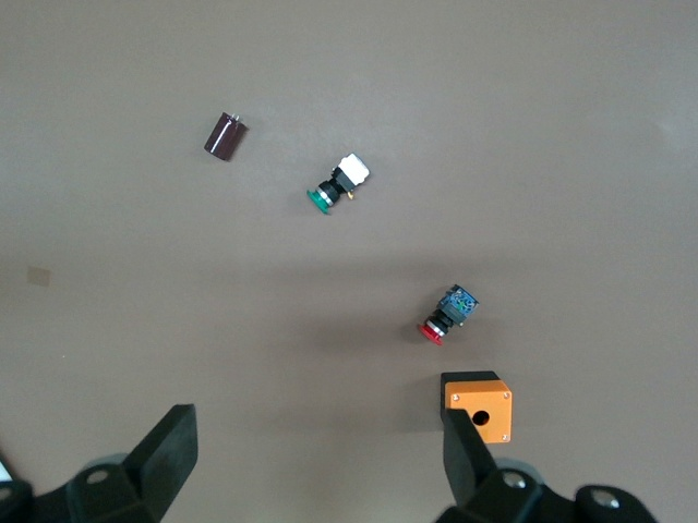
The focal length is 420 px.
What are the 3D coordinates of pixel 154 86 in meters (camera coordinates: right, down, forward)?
(-0.246, -0.220, 0.521)

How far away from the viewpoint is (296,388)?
23.24 inches

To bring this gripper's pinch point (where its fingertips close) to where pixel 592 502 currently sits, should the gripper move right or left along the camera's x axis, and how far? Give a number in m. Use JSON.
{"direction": "right", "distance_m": 0.065}

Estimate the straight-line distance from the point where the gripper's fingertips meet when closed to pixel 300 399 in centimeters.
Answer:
45.3

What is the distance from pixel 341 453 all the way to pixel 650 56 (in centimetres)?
66.1

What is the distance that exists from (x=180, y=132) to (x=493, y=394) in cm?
51.5

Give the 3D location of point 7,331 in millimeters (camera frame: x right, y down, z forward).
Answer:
(-475, 95, 576)

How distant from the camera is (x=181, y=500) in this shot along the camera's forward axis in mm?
620

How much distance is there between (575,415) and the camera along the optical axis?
596mm

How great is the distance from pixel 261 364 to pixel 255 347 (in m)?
0.03

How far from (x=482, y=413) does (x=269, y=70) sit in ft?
1.67

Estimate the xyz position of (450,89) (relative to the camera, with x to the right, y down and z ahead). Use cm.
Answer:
(12.3, -21.5, 52.1)

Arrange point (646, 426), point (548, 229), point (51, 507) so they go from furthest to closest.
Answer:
1. point (646, 426)
2. point (548, 229)
3. point (51, 507)

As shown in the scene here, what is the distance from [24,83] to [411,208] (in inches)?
20.03

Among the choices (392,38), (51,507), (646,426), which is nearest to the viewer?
(51,507)

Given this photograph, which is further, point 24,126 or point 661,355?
point 661,355

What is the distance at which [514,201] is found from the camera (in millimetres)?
545

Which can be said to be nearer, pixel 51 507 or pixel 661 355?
pixel 51 507

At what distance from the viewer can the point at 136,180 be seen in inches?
21.29

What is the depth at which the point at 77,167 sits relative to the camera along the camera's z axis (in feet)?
1.76

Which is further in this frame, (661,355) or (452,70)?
(661,355)

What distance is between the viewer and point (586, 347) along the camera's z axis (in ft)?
1.90

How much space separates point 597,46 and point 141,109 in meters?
0.57

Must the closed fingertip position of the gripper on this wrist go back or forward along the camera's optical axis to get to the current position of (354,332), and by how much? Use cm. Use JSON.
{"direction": "forward", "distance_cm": 41.2}

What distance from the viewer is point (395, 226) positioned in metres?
0.55

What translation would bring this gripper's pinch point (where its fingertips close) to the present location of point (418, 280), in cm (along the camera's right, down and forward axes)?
(9.9, -3.7, 40.0)

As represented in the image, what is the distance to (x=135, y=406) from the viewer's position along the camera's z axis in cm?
59.5
